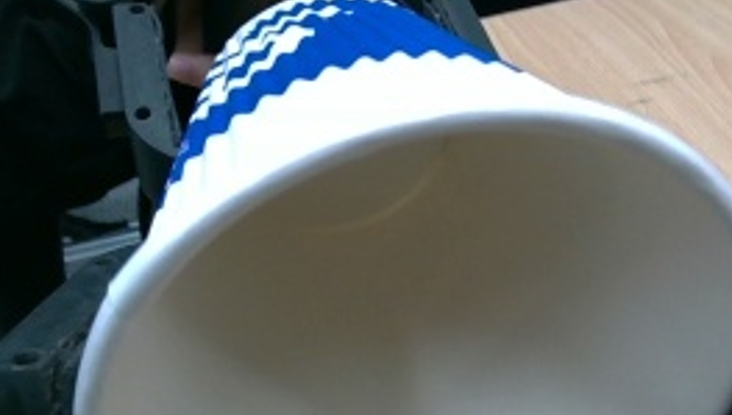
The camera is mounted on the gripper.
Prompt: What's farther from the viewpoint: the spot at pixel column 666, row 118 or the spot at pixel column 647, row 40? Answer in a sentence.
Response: The spot at pixel column 647, row 40, it's more distant.

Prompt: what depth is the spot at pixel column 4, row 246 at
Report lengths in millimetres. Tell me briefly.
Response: Around 393 mm.

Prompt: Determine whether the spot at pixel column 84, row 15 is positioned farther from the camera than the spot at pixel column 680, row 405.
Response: yes

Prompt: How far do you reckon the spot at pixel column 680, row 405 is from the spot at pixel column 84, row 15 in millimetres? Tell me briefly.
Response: Approximately 133 mm.

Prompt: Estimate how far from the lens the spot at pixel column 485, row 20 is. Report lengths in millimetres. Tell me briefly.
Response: Estimated at 497 mm.

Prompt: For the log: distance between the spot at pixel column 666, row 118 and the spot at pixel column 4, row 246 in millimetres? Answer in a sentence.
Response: I'd say 419 mm.

